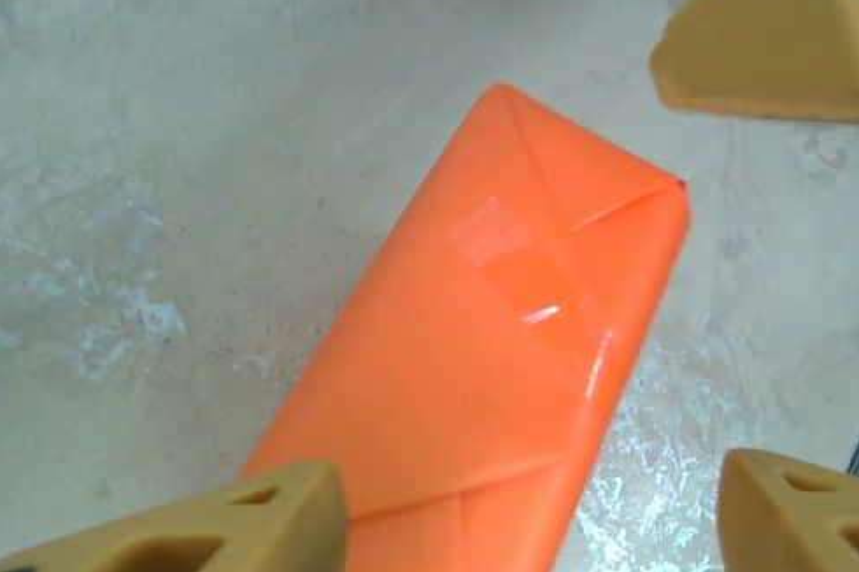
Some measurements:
What's the left-right separation from the fingertips to the orange paper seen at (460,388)?
Left: 0.015 m.

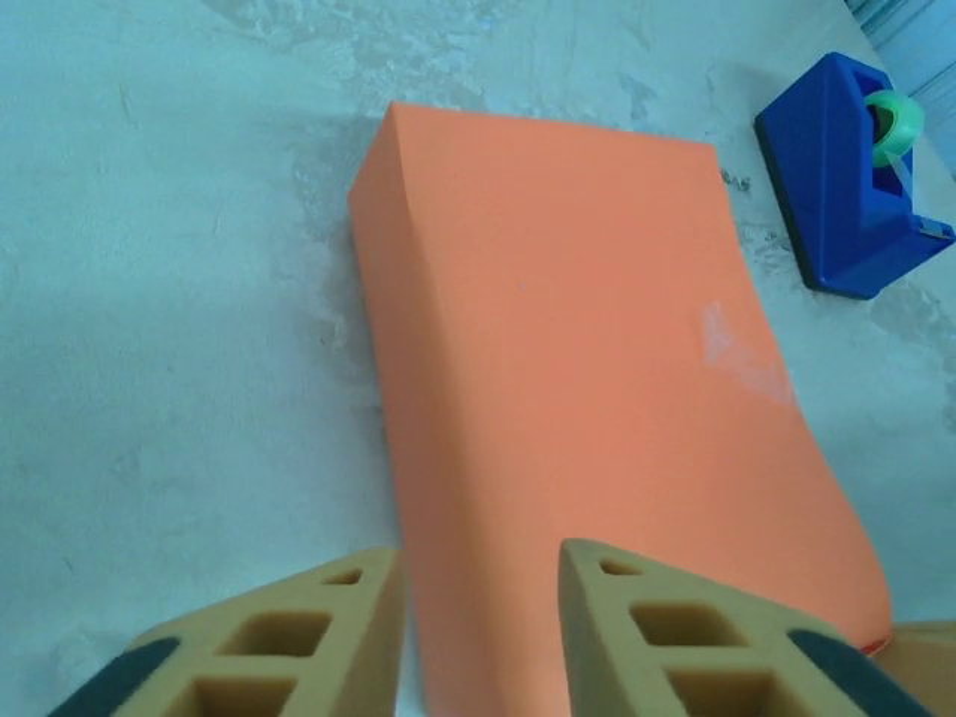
What's the left-right separation from the fingertips to the green roll?
Right: 0.267 m.

